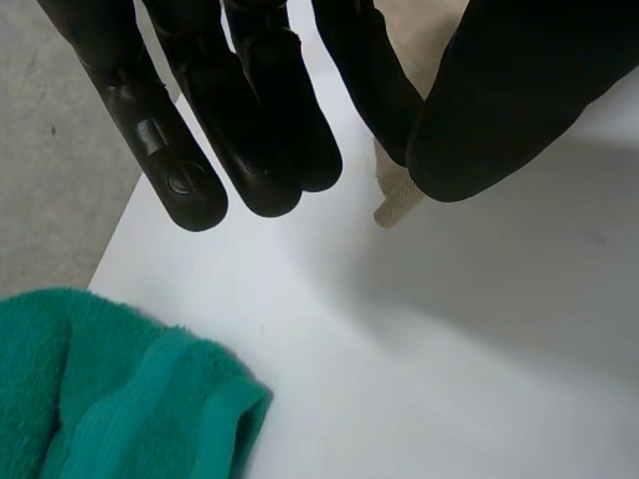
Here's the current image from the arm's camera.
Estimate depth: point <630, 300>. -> about 4.8 in
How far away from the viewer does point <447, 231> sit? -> about 7.0 in
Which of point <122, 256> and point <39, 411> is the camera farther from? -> point <122, 256>
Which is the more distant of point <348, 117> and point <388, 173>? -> point <348, 117>
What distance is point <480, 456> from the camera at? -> about 5.5 in
